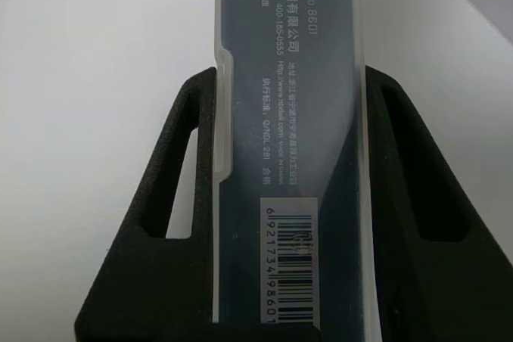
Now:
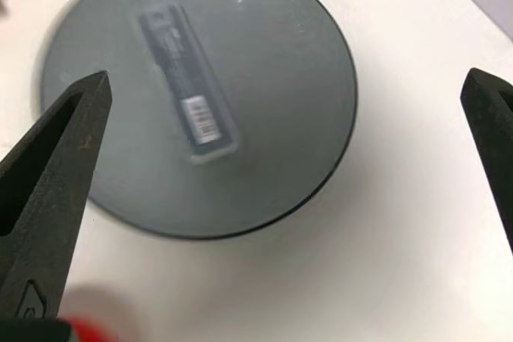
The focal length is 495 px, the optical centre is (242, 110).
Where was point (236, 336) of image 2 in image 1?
out of view
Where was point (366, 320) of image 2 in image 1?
out of view
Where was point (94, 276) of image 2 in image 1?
out of view
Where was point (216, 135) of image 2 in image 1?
out of view
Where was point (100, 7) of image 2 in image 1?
out of view
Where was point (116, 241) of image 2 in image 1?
out of view
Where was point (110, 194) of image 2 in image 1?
out of view
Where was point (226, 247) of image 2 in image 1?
out of view
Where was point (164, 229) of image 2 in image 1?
out of view
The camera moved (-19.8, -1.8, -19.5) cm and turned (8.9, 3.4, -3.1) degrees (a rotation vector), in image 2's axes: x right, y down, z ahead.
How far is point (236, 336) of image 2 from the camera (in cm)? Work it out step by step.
Match in image 1: out of view, so can't triangulate
Depth ≈ 31.4 cm
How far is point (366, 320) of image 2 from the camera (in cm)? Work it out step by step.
Match in image 1: out of view, so can't triangulate
Depth ≈ 33.0 cm
